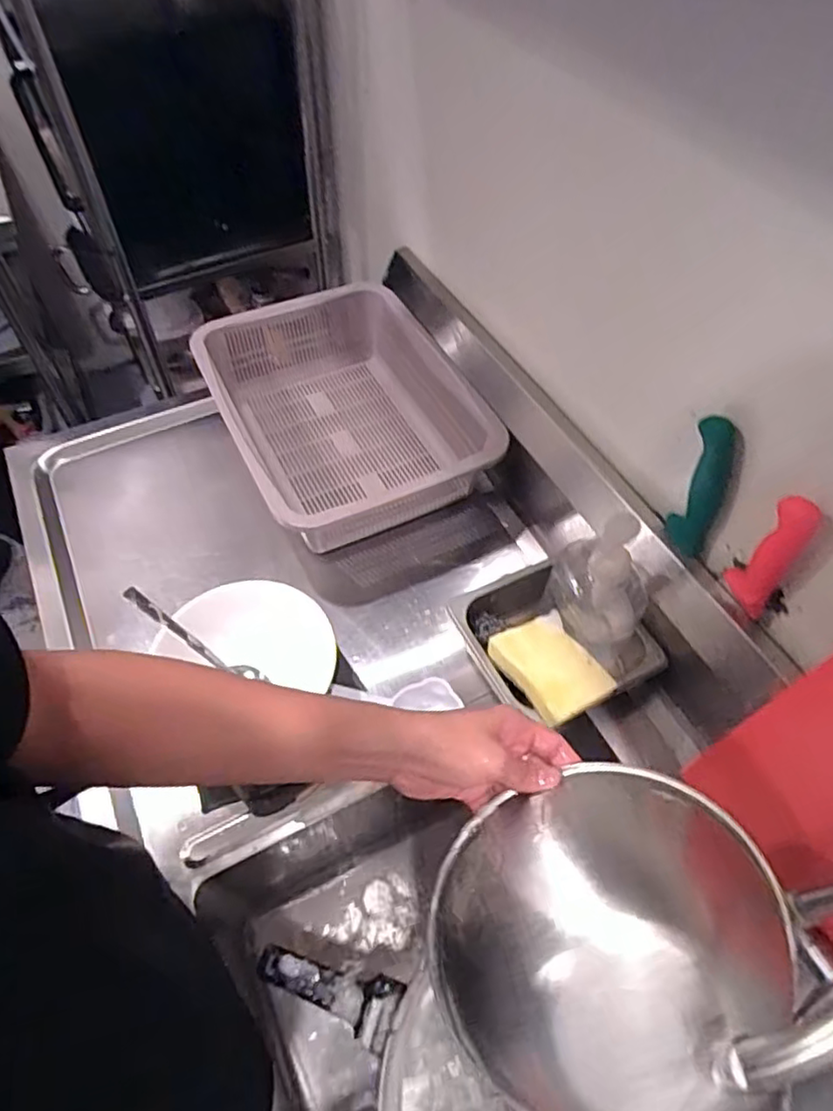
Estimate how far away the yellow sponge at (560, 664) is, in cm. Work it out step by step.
Edge pixels: (508, 628), (583, 712)
Real size ≈ 10.3 cm
Size in pixels = √((583 - 508)² + (712 - 628)²) = 113 px
Focal length ≈ 650 px
Depth = focal length · real size / size in pixels = 650 · 10.3 / 113 = 59.2 cm
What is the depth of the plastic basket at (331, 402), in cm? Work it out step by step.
Edge pixels: (300, 298), (413, 520)
Real size ≈ 32.1 cm
Size in pixels = √((413 - 300)² + (520 - 298)²) = 249 px
Depth = focal length · real size / size in pixels = 650 · 32.1 / 249 = 83.8 cm
